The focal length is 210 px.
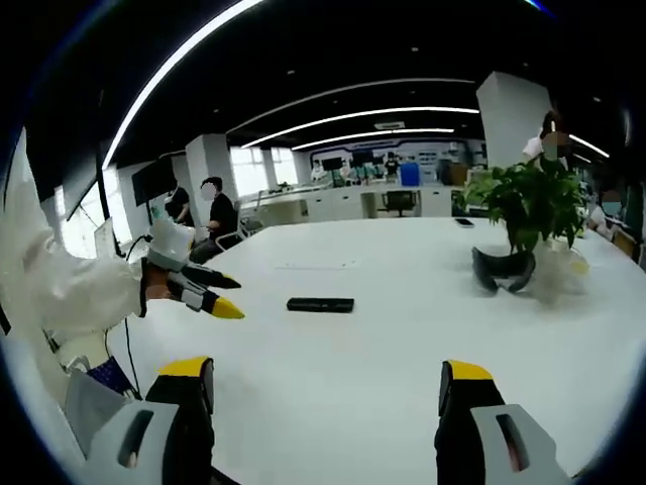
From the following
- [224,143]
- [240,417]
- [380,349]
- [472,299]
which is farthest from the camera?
[224,143]

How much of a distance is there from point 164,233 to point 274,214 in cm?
335.4

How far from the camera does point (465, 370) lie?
7.7 centimetres

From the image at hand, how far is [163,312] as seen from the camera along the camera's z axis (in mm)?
521

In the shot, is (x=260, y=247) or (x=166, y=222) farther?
(x=260, y=247)

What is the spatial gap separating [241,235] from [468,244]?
2033 millimetres

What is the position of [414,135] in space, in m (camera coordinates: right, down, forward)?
(2.245, -3.097, 4.332)

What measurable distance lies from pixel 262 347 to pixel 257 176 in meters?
5.162

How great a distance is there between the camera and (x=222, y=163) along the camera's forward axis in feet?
10.863

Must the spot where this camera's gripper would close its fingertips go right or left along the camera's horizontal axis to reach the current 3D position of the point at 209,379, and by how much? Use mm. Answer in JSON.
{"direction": "left", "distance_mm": 71}

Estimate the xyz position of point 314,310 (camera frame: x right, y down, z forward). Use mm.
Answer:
(-22, 110, 451)

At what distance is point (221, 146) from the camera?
10.534 ft

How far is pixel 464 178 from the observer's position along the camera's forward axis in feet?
6.836

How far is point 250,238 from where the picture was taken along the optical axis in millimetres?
1169

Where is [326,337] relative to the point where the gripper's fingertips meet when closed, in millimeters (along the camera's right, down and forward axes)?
(-8, 87, 241)

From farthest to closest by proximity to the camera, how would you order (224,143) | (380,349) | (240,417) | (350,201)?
(224,143) → (350,201) → (380,349) → (240,417)

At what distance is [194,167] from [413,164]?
3.653 meters

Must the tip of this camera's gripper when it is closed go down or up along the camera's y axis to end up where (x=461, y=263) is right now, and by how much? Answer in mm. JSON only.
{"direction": "up", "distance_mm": 45}

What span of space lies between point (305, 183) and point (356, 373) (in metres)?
5.337

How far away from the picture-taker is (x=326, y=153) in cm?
507.9

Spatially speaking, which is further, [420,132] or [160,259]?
[420,132]

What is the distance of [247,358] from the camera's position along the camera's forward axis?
1.118ft

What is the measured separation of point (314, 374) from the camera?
0.294 m

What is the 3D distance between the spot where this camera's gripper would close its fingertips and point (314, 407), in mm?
184

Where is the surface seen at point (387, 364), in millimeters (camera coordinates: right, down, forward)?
(96, 160, 288)

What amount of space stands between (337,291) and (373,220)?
2.231 feet

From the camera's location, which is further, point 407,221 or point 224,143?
point 224,143
